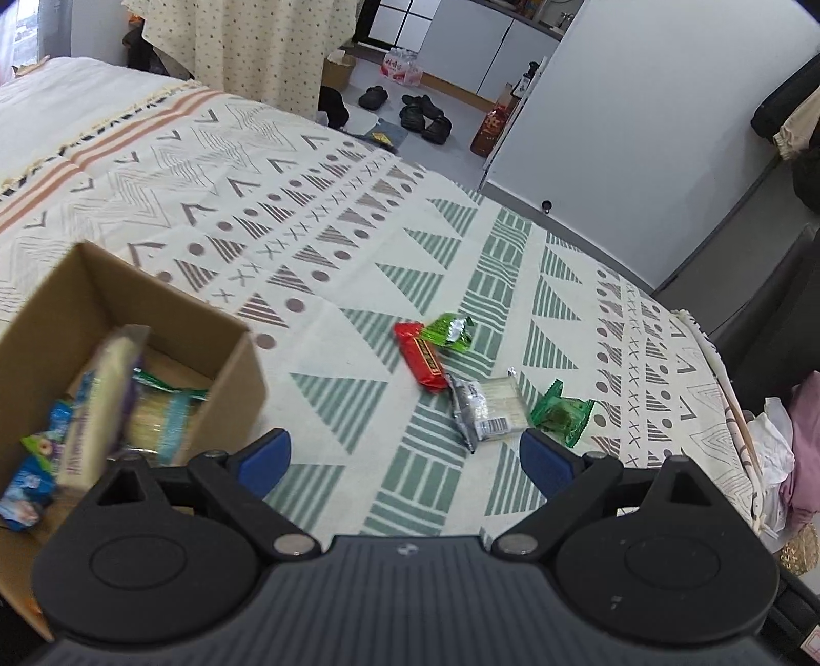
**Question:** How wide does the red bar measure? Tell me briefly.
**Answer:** Close to 2.7 cm.

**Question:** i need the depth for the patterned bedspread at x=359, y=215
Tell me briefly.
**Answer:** 43.5 cm from the camera.

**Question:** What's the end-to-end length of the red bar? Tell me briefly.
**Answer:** It's about 6.9 cm long.

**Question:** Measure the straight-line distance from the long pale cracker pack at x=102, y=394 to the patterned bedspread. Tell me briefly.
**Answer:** roughly 34.1 cm

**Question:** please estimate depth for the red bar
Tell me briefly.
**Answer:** 32.1 cm.

